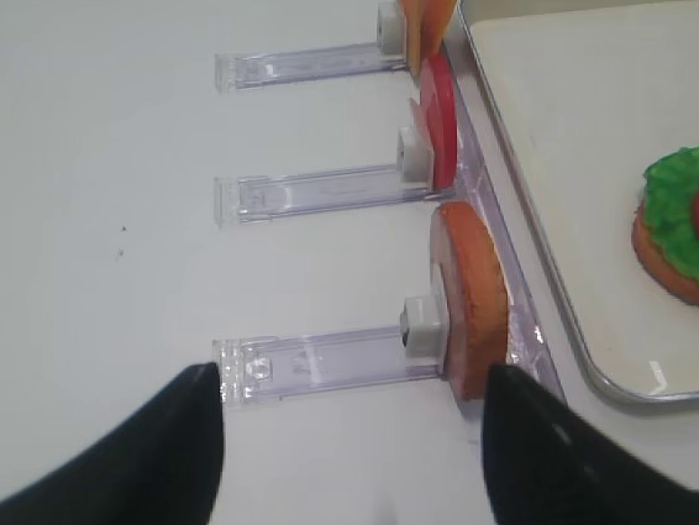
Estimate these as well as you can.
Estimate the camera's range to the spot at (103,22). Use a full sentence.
The range from the camera to the spot at (103,22) is 21.0 in.
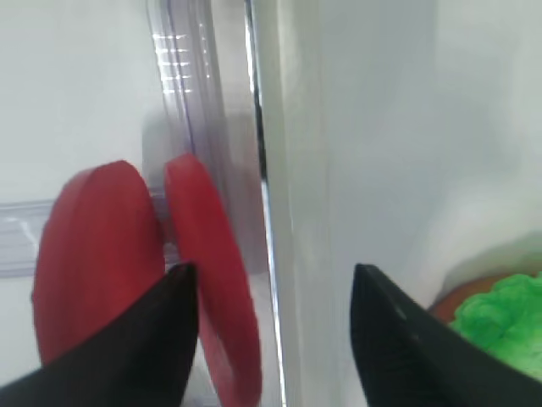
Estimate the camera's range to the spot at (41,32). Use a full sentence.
The range from the camera to the spot at (41,32) is 5.9 in.
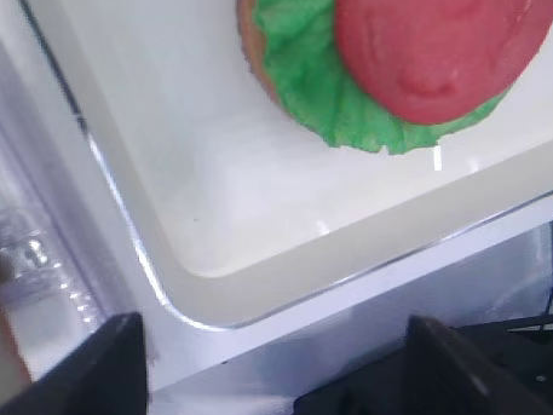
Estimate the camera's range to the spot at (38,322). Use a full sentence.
The range from the camera to the spot at (38,322) is 9.3 in.
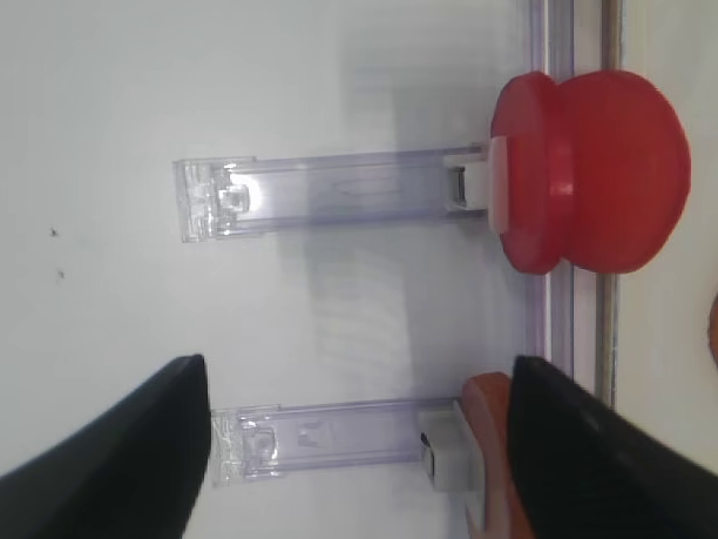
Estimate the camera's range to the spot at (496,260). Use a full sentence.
The range from the camera to the spot at (496,260) is 11.4 in.
